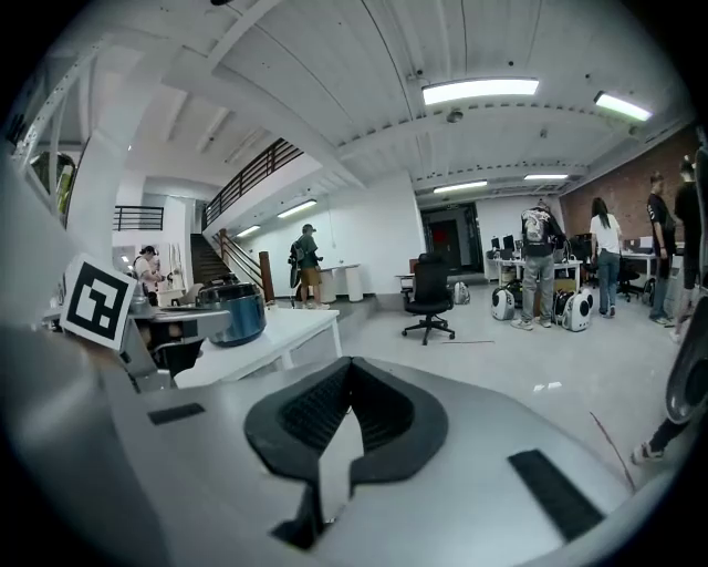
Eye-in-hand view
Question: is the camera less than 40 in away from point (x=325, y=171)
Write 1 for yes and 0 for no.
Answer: 0

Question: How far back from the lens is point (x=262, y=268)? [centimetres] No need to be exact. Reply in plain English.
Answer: From where the picture was taken, point (x=262, y=268) is about 316 cm away.

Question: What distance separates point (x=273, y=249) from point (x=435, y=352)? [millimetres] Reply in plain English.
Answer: In the real scene, point (x=273, y=249) and point (x=435, y=352) are separated by 4791 mm, point to point.

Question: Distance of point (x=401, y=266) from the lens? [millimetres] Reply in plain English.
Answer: Point (x=401, y=266) lies at roughly 3216 mm from the camera.

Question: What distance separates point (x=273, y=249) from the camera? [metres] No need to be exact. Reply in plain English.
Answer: The camera sees point (x=273, y=249) at a depth of 4.70 m.

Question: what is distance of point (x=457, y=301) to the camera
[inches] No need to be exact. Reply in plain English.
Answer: Point (x=457, y=301) appears at a camera distance of 119 in.

